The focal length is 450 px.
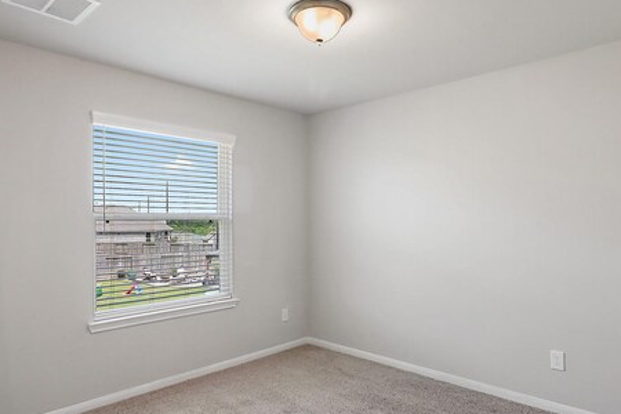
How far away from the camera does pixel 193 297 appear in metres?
3.74

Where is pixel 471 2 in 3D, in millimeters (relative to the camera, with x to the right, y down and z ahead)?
(819, -1044, 2336)

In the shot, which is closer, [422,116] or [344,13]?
[344,13]

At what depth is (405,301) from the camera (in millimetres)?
3889

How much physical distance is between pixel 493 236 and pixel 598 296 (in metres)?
0.76

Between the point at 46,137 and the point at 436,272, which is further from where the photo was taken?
the point at 436,272

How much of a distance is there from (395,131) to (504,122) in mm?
946

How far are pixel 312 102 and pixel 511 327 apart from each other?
2542 mm

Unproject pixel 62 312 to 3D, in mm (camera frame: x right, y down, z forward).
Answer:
(-1645, 702, 2925)

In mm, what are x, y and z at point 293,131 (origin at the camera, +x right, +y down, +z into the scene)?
(-177, -758, 4564)

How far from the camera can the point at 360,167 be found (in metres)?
4.25

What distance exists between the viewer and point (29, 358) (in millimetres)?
2763

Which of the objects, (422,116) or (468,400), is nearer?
(468,400)

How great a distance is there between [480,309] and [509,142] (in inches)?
49.8

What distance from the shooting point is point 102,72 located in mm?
3172

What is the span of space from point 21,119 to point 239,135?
1725 mm

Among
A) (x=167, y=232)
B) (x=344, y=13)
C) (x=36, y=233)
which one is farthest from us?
(x=167, y=232)

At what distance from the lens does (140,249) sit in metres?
3.39

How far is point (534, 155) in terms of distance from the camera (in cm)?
318

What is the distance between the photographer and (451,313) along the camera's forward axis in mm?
3580

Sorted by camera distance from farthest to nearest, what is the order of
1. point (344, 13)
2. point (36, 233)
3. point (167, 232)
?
1. point (167, 232)
2. point (36, 233)
3. point (344, 13)

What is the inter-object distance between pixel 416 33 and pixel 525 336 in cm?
220

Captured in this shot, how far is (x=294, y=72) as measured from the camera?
337 centimetres
